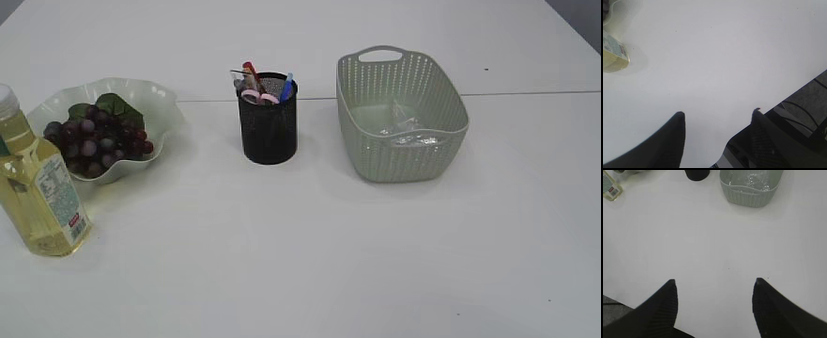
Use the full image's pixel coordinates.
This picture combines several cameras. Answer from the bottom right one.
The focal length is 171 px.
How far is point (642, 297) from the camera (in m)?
0.44
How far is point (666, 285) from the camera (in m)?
0.11
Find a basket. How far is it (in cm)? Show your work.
Position in the image: (750, 198)
Opposite edges: (722, 188), (776, 188)
Apparent size = 776 - 722 = 54 px
Real size ≈ 13.3 cm
Distance from the camera = focal length · real size / apparent size = 171 · 13.3 / 54 = 42.1 cm
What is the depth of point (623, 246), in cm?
50.1
